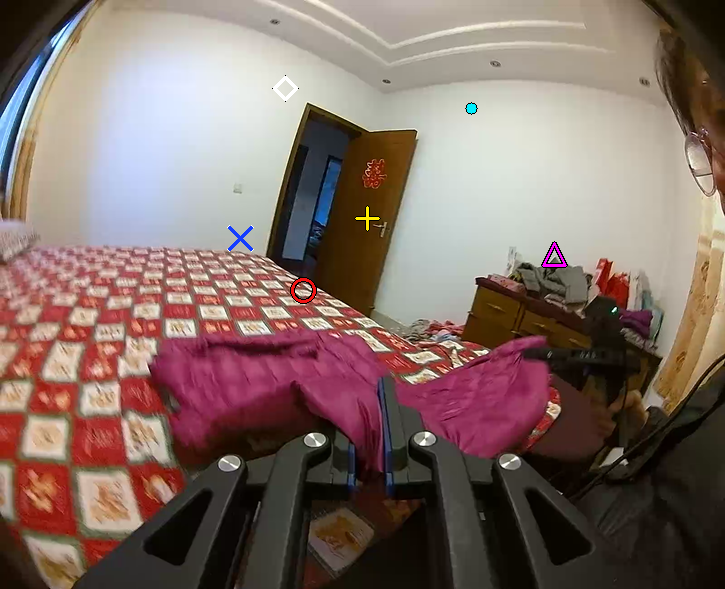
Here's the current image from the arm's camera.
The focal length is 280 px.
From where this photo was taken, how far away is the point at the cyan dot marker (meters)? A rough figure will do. 1.9 m
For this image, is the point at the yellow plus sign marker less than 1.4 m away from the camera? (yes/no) no
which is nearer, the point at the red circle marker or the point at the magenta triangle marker the point at the red circle marker
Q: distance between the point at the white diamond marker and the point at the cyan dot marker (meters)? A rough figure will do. 1.7 m
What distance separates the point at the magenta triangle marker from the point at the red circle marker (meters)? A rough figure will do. 1.6 m
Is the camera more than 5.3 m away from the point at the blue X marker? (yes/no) no
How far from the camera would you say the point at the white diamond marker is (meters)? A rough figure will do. 2.0 m
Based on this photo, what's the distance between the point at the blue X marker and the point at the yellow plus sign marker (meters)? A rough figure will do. 1.2 m
